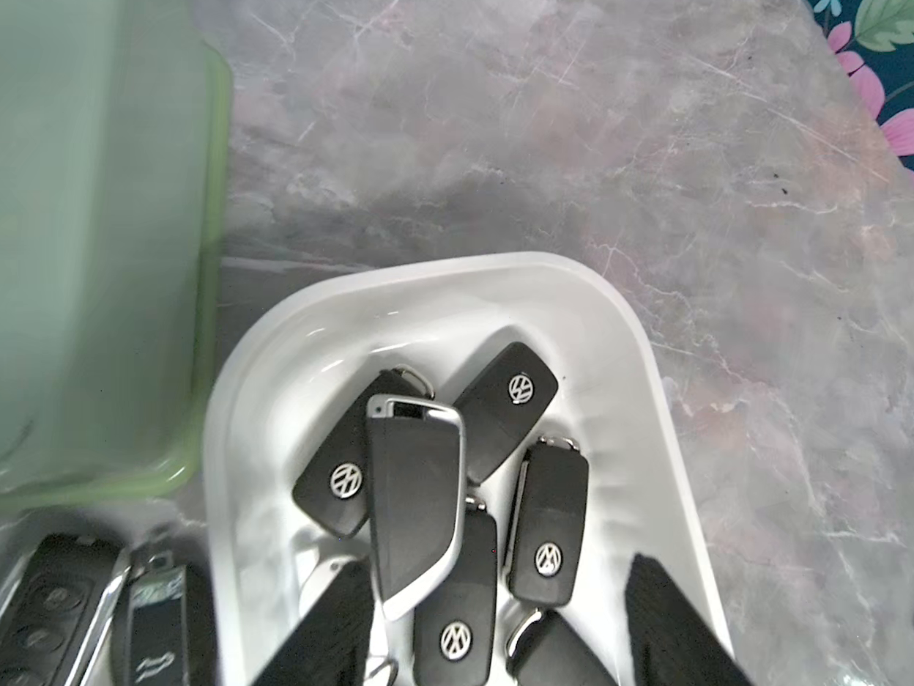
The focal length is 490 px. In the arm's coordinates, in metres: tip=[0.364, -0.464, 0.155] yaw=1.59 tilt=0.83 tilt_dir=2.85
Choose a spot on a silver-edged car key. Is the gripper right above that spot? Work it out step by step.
Silver-edged car key: pixel (416, 502)
Going straight down, the gripper lands at: (426, 529)
Error right in the picture ≈ -0.005 m
Error up in the picture ≈ 0.009 m
Picture right, in the arm's axes = (cos(yaw), sin(yaw)) = (cos(1.59), sin(1.59)) = (-0.019, 1.000)
Picture up, in the arm's axes = (-sin(yaw), cos(yaw)) = (-1.000, -0.019)
Move = error right × picture right + error up × picture up = -0.005 × (-0.019, 1.000) + 0.009 × (-1.000, -0.019) = (-0.009, -0.005) m
Target = tip + move = (0.364, -0.464) + (-0.009, -0.005) = (0.355, -0.469) m
Length of the move = √((-0.009)² + (-0.005)²) = 0.010 m
Lined up (within 0.02 m)? 0.010 < 0.02, so yes
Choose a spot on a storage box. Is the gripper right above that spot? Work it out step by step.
Storage box: pixel (606, 368)
Going straight down, the gripper lands at: (426, 529)
Error right in the picture ≈ 0.078 m
Error up in the picture ≈ 0.061 m
Picture right, in the arm's axes = (cos(yaw), sin(yaw)) = (cos(1.59), sin(1.59)) = (-0.019, 1.000)
Picture up, in the arm's axes = (-sin(yaw), cos(yaw)) = (-1.000, -0.019)
Move = error right × picture right + error up × picture up = 0.078 × (-0.019, 1.000) + 0.061 × (-1.000, -0.019) = (-0.062, 0.077) m
Target = tip + move = (0.364, -0.464) + (-0.062, 0.077) = (0.302, -0.387) m
Length of the move = √((-0.062)² + 0.077²) = 0.099 m
Lined up (within 0.02 m)? 0.099 ≥ 0.02, so no
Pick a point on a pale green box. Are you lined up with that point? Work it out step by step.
Pale green box: pixel (19, 243)
Going straight down, the gripper lands at: (426, 529)
Error right in the picture ≈ -0.108 m
Error up in the picture ≈ 0.066 m
Picture right, in the arm's axes = (cos(yaw), sin(yaw)) = (cos(1.59), sin(1.59)) = (-0.019, 1.000)
Picture up, in the arm's axes = (-sin(yaw), cos(yaw)) = (-1.000, -0.019)
Move = error right × picture right + error up × picture up = -0.108 × (-0.019, 1.000) + 0.066 × (-1.000, -0.019) = (-0.064, -0.109) m
Target = tip + move = (0.364, -0.464) + (-0.064, -0.109) = (0.300, -0.573) m
Length of the move = √((-0.064)² + (-0.109)²) = 0.126 m
Lined up (within 0.02 m)? 0.126 ≥ 0.02, so no
